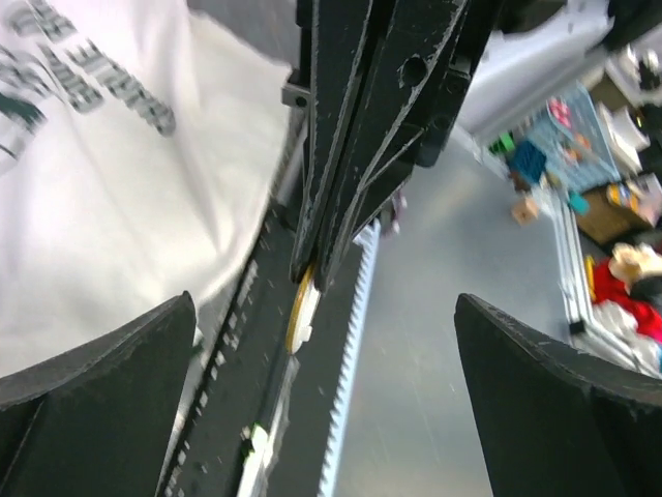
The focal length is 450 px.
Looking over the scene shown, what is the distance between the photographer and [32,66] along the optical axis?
0.343m

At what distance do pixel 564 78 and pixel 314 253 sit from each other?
592 millimetres

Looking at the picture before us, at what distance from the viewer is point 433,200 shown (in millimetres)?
622

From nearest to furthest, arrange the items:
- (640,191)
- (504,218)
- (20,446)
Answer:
(20,446)
(504,218)
(640,191)

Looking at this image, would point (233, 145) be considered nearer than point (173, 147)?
No

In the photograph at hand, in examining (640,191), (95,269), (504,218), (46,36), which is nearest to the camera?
(95,269)

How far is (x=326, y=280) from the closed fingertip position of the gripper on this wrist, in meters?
0.014

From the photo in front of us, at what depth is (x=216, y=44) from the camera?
0.487m

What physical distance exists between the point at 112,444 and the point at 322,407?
1.005 ft

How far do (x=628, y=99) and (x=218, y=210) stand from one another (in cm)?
127.4

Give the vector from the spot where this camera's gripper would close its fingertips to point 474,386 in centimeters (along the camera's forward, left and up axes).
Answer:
(-2.0, -4.4, -2.1)

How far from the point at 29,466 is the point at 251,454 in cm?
29.0

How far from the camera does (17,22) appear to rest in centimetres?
36.2

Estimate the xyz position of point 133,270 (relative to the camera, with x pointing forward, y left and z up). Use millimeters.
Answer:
(322, 142, -16)

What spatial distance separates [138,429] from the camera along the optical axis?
102 mm

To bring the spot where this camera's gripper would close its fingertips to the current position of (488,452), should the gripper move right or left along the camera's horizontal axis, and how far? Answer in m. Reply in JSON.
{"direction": "right", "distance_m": 0.044}

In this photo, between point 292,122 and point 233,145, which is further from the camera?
point 292,122

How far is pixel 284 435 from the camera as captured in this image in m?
0.351

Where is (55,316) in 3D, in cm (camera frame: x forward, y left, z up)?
(28.0, 17.4, -4.3)

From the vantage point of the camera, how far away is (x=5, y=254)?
0.930ft

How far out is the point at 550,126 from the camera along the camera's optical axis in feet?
2.649

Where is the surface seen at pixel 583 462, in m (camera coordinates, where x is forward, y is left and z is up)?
(0.074, -0.043, -0.036)

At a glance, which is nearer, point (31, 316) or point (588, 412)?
point (588, 412)

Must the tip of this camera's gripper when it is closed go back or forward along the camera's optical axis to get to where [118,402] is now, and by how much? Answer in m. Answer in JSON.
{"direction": "back", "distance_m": 0.056}

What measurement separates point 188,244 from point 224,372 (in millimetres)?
108

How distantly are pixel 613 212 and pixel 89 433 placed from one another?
339.5 centimetres

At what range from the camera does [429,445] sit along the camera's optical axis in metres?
0.429
